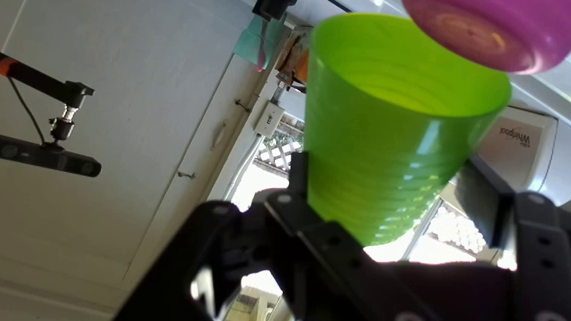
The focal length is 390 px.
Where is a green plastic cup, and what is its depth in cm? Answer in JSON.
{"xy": [394, 138], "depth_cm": 12.5}
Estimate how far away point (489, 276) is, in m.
0.09
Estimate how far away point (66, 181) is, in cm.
131.5
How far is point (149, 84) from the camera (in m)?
1.30
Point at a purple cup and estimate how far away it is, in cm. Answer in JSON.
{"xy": [505, 4], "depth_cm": 10.8}
